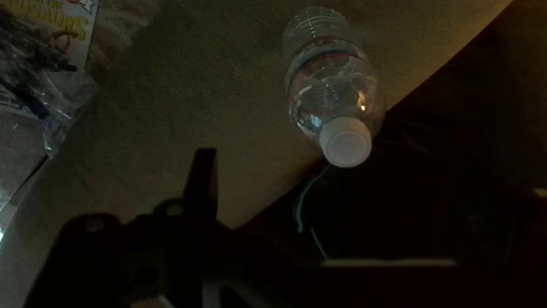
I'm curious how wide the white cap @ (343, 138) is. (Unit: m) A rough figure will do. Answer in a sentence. The white cap @ (343, 138) is roughly 0.03 m across.
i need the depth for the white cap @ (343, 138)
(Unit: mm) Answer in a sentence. The white cap @ (343, 138) lies at roughly 262 mm from the camera.
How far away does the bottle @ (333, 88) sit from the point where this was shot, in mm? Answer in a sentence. Seen from the camera, the bottle @ (333, 88) lies at a depth of 286 mm.
